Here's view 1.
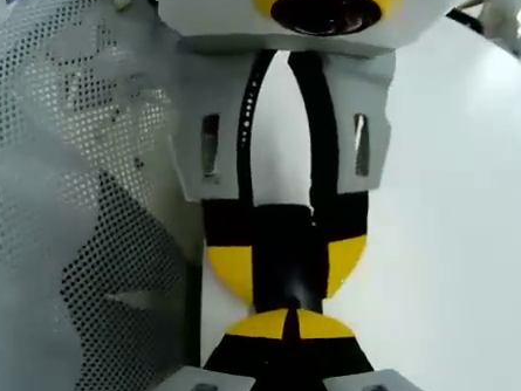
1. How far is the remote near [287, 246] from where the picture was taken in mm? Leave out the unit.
127
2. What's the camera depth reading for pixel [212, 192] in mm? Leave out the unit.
94
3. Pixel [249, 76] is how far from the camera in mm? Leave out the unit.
77
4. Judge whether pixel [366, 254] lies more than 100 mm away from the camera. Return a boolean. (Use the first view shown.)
true
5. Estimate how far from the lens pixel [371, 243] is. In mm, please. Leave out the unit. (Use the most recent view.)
155
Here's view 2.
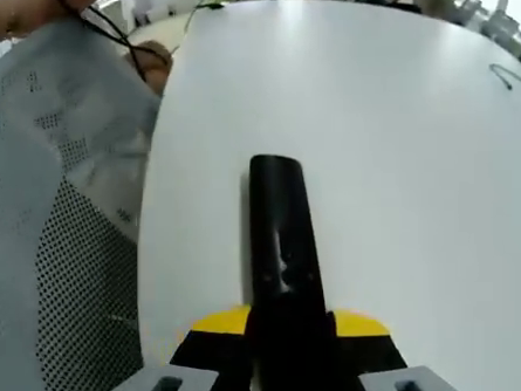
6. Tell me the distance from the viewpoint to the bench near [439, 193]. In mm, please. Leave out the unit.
160
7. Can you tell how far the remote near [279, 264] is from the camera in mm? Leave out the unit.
114
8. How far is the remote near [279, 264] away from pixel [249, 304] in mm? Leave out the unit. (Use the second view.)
37
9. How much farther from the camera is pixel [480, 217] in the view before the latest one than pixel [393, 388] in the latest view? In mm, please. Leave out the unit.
115
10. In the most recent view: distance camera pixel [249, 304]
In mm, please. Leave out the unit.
131
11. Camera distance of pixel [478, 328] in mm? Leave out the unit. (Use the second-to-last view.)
121
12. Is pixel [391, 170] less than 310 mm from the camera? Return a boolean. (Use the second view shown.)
true
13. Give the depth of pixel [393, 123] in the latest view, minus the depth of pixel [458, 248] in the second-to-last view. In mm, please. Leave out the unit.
56
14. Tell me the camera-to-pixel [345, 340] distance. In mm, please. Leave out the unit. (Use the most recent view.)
76
